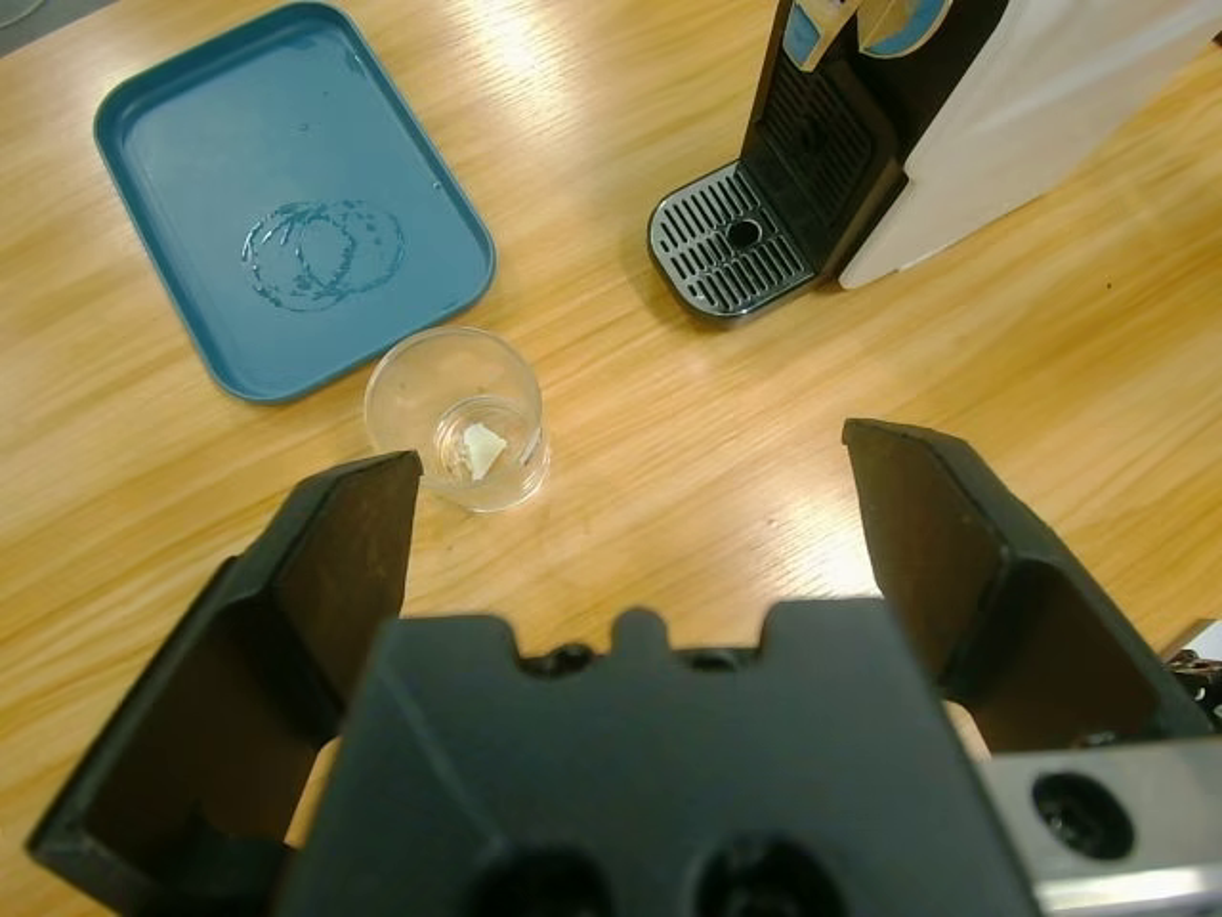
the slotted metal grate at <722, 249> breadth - 73 mm.
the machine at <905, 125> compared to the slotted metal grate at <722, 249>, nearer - The machine.
